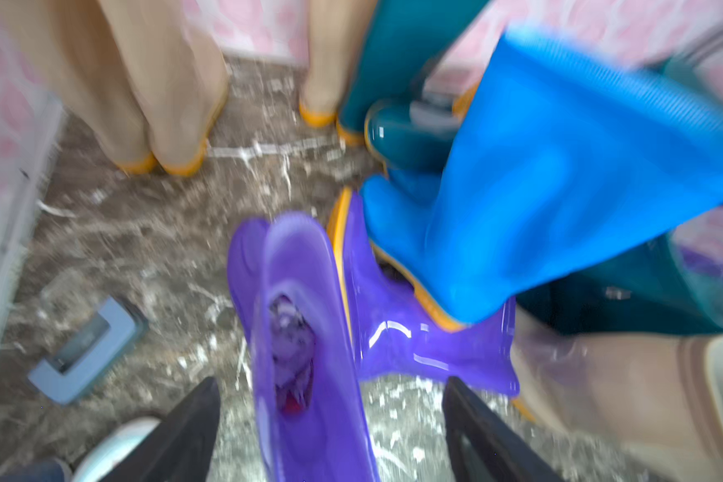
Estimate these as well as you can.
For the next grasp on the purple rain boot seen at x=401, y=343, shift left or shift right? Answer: right
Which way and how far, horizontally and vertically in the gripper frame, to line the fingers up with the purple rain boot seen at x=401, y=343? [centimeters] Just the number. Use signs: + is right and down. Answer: (8.9, 18.2)
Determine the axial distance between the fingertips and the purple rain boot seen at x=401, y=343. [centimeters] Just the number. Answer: 18.7
